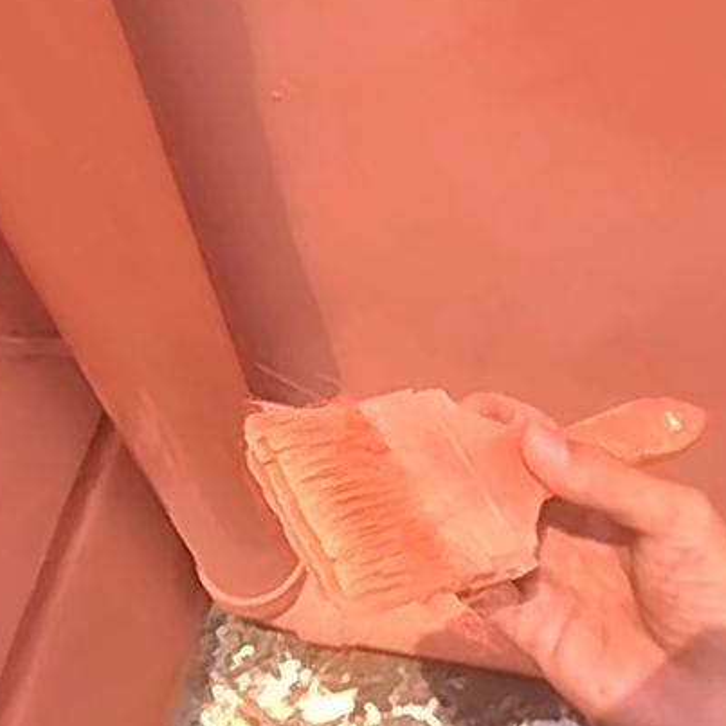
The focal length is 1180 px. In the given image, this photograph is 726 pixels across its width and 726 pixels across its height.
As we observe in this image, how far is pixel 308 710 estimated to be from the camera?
2.510ft

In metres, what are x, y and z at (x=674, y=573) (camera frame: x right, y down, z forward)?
(0.099, 0.066, 0.373)

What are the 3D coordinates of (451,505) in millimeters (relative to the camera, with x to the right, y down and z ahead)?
(26, 41, 349)

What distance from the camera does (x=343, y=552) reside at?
1.042 feet

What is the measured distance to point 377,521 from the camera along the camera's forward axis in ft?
1.069

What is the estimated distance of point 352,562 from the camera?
0.317m

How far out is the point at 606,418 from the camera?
0.420 meters

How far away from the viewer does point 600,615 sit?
1.324 ft

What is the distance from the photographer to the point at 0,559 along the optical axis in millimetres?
512

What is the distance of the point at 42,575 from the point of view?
21.97 inches

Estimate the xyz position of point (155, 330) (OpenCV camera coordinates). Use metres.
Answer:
(-0.079, -0.013, 0.459)

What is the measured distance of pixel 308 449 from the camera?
33.5 centimetres
